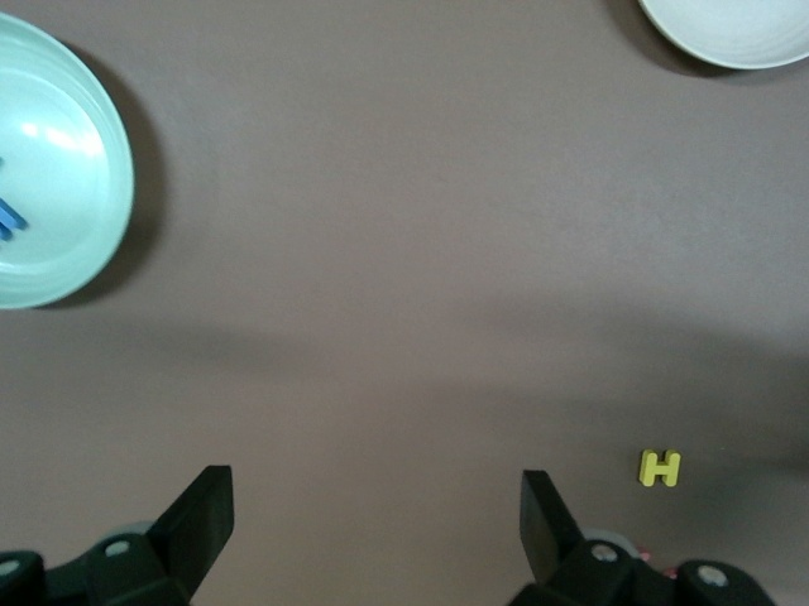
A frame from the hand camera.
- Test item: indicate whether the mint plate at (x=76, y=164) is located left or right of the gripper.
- left
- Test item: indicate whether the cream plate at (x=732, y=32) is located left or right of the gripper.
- right
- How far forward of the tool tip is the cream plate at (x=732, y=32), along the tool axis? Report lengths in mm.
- 214 millimeters
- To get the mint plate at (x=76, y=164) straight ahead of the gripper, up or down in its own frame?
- up
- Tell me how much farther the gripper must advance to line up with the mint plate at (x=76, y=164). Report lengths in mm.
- 202 millimeters
